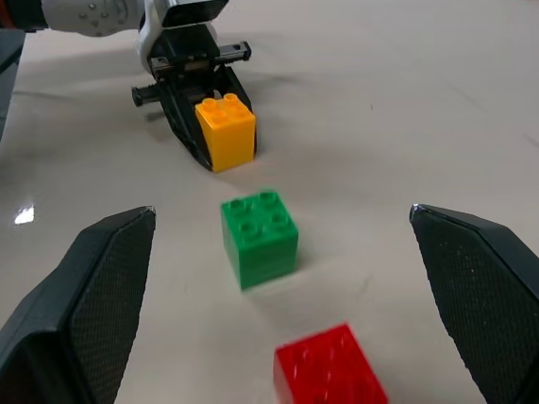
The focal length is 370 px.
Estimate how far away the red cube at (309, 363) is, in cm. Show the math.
Actual span ~ 3.5 cm
Edges: (274, 363), (369, 363)
Span in the image = 369 - 274 = 95 px
Depth = focal length * actual span / span in the image = 370 * 3.5 / 95 = 13.6 cm
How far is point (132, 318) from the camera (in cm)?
8.2
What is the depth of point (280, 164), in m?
0.273
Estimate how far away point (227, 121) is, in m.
0.247
